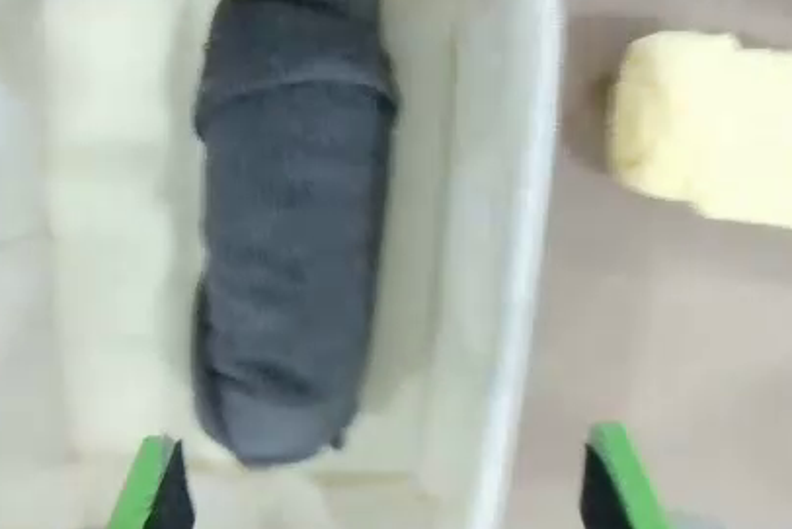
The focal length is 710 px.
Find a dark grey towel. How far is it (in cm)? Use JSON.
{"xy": [295, 112], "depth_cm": 25.2}
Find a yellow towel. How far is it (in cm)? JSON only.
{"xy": [742, 133], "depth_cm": 26.3}
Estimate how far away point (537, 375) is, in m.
0.37
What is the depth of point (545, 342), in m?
0.36
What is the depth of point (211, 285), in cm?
28.2
